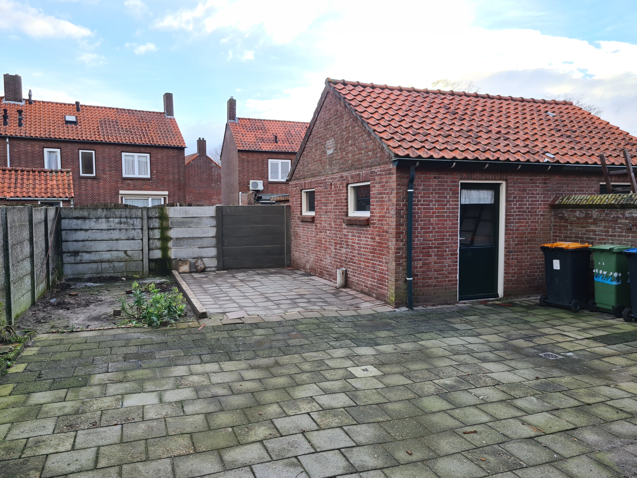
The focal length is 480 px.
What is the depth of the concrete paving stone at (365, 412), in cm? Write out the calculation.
Endpoints: (346, 408), (390, 419)
True size ≈ 36.7 cm
Size in the image = √((390 - 346)² + (419 - 408)²) = 45 px
Depth = focal length · true size / size in the image = 480 · 36.7 / 45 = 391.5 cm
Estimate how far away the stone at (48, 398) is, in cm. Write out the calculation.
Endpoints: (27, 399), (65, 394)
True size ≈ 34.5 cm
Size in the image = √((65 - 27)² + (399 - 394)²) = 38 px
Depth = focal length · true size / size in the image = 480 · 34.5 / 38 = 435.8 cm
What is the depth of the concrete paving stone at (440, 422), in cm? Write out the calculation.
Endpoints: (416, 418), (463, 425)
True size ≈ 37.0 cm
Size in the image = √((463 - 416)² + (425 - 418)²) = 48 px
Depth = focal length · true size / size in the image = 480 · 37.0 / 48 = 370.0 cm
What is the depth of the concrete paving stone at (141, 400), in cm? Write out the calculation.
Endpoints: (123, 401), (158, 397)
True size ≈ 30.3 cm
Size in the image = √((158 - 123)² + (401 - 397)²) = 35 px
Depth = focal length · true size / size in the image = 480 · 30.3 / 35 = 415.5 cm
